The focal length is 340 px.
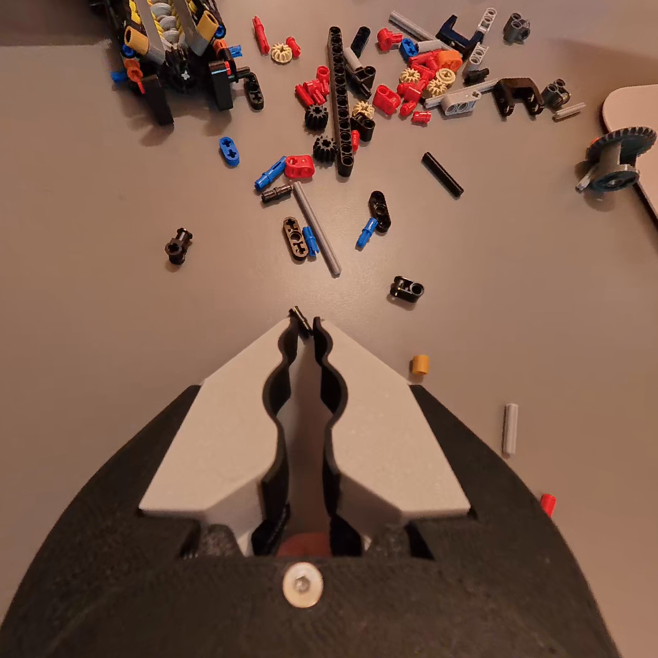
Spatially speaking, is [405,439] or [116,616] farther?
[405,439]

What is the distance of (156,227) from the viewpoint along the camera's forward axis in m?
0.164

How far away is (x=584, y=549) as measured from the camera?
148mm

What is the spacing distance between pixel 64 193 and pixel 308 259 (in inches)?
4.86

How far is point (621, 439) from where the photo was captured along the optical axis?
6.64 inches

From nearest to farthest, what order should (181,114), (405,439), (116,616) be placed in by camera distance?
(116,616) → (405,439) → (181,114)

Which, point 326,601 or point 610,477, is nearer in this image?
point 326,601

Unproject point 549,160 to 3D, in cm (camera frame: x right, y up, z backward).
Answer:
(13.3, 10.1, -22.4)

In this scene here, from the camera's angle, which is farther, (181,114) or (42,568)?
(181,114)

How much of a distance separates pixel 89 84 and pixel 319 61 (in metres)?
0.132

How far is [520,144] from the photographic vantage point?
22.4 cm

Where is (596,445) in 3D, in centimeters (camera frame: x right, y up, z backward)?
(12.6, -5.6, -16.6)

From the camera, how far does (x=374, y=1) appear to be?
24.6 cm

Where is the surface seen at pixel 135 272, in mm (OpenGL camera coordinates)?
(-92, 26, -155)

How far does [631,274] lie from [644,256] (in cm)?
1.7

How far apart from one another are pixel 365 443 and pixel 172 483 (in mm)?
42

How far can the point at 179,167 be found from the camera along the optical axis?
0.583ft

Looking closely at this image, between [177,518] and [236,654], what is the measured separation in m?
0.026

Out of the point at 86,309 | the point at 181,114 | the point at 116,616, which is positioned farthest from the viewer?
the point at 181,114

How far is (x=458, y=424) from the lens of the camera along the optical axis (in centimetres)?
8.3

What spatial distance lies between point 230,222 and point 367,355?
109mm

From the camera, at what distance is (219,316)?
0.155 meters

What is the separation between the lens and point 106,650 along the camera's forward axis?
0.038 meters
